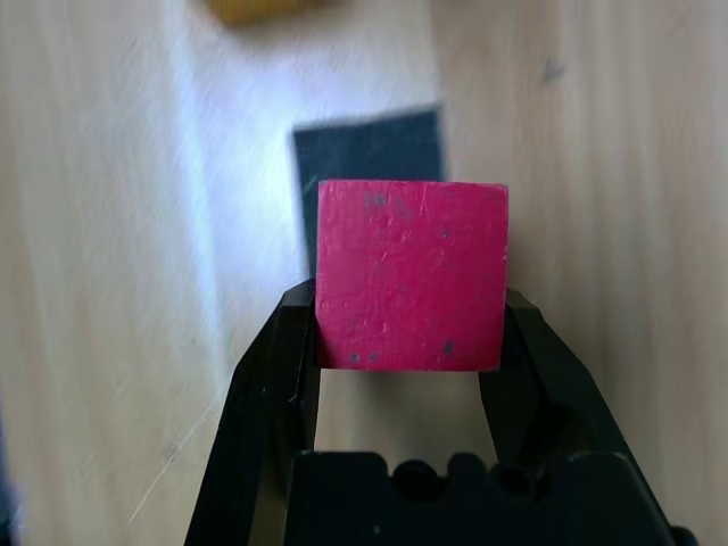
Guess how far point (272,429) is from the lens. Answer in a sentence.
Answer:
The camera depth at point (272,429) is 8 cm.
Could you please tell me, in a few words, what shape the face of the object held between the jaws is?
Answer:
Roughly square
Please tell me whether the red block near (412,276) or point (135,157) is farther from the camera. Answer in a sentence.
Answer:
Of the red block near (412,276) and point (135,157), the one sitting further away is point (135,157).
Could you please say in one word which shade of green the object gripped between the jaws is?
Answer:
Pinkish-red
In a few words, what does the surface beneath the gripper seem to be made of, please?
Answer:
Pale, grained wood
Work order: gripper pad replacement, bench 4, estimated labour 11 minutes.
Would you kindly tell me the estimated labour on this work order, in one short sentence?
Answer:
The estimated labour is 11 minutes.
